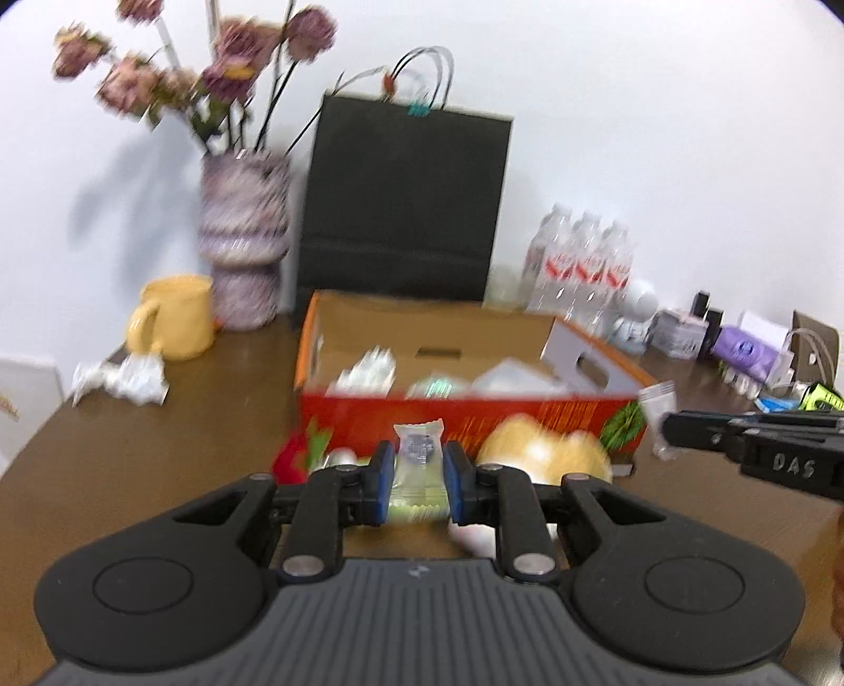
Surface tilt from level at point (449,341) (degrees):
88
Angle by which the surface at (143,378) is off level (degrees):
9
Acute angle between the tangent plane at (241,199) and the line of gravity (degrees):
1
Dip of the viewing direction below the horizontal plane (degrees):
22
